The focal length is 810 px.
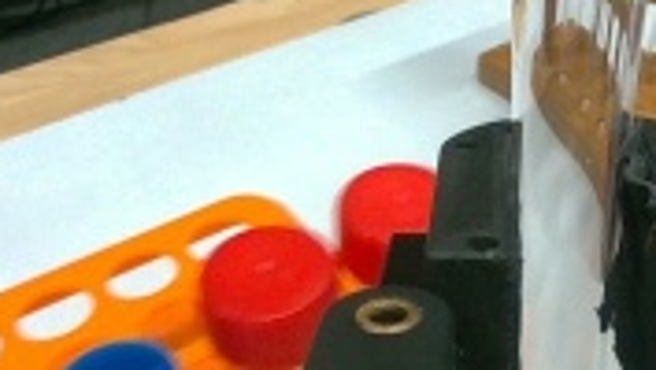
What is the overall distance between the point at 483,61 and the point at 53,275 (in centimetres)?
21.4

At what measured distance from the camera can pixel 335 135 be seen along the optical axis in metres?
0.356

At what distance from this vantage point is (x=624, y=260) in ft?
0.279

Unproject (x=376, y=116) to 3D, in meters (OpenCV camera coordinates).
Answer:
(0.023, -0.031, 0.365)

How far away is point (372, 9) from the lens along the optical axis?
49.1cm

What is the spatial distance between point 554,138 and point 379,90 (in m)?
0.307

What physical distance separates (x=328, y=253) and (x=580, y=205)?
0.051 meters

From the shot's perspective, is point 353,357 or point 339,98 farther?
point 339,98

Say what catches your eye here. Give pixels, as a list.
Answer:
- clear test tube (580,201)

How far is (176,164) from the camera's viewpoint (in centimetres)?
35.1

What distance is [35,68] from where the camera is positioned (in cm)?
46.5

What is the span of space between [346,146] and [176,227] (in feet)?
0.398

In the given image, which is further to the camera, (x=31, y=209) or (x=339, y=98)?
(x=339, y=98)

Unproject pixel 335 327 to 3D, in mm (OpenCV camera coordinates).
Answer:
(1, 12, 70)

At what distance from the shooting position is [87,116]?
0.385 meters

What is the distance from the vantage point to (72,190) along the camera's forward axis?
1.129ft

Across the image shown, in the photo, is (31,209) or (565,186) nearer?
(565,186)

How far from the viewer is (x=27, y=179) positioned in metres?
0.353
